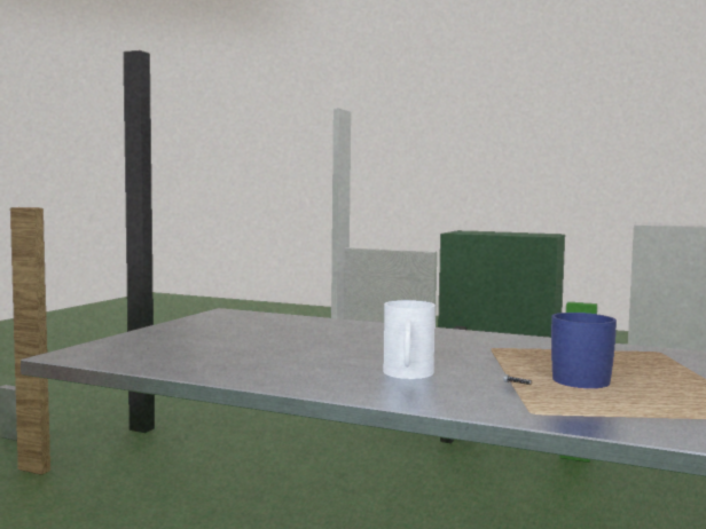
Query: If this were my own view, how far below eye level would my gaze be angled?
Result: 6°
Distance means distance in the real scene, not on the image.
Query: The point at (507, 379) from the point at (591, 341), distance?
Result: 5.4 in
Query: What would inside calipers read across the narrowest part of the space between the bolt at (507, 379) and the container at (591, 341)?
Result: 1.9 in
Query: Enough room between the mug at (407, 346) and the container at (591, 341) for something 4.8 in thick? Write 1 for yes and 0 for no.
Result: 1
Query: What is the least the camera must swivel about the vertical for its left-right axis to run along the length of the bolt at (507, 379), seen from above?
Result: 36°
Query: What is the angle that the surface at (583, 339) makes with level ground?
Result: 89°
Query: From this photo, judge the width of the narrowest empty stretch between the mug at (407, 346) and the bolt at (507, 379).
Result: 4.5 in
